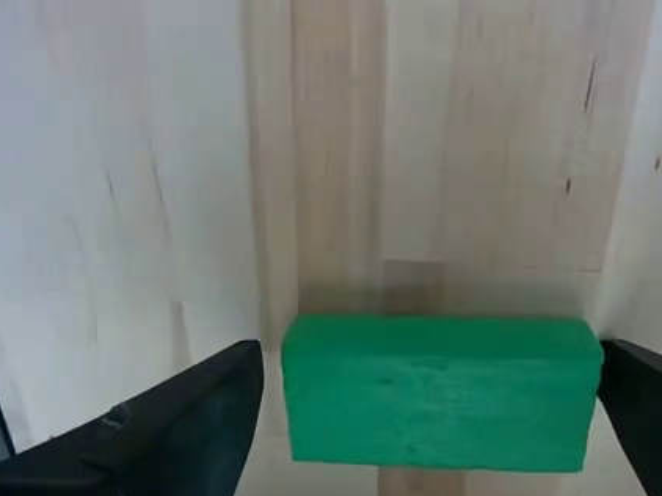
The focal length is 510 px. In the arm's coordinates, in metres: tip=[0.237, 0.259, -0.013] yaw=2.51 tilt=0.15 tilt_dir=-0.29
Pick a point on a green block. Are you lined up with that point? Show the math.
Green block: at (436, 391)
Where the gripper would land: (444, 365)
Gap right in the picture ≈ -0.001 m
Gap up in the picture ≈ 0.005 m, ignoring height (the point only appears below the landing spot because of the viewpoint)
Picture right, in the arm's axes = (cos(yaw), sin(yaw)) = (cos(2.51), sin(2.51)) = (-0.807, 0.590)
Picture up, in the arm's axes = (-sin(yaw), cos(yaw)) = (-0.590, -0.807)
Move = gap right × picture right + gap up × picture up = -0.001 × (-0.807, 0.590) + 0.005 × (-0.590, -0.807) = (-0.002, -0.005) m
Goal = tip + move = (0.237, 0.259) + (-0.002, -0.005) = (0.235, 0.254) m
Length of the move = √((-0.002)² + (-0.005)²) = 0.005 m
Lined up (within 0.02 m)? 0.005 < 0.02, so yes
